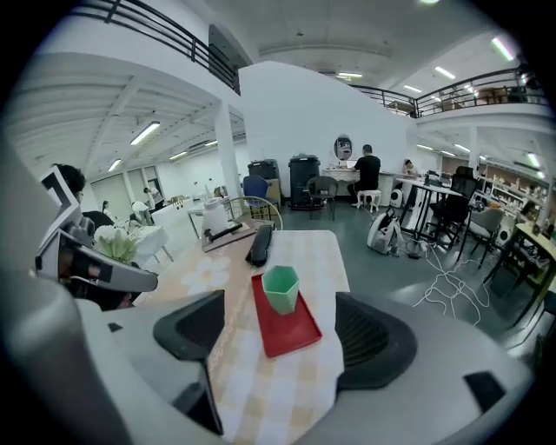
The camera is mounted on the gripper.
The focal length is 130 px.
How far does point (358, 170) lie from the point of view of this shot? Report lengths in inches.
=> ~93.1 in
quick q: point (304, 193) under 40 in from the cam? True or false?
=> False
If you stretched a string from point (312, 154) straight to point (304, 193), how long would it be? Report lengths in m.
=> ~1.048 m
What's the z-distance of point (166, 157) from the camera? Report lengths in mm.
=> ~3823 mm
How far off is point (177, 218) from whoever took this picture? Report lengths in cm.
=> ~326.7 cm
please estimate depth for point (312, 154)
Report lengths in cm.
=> ~267.0 cm
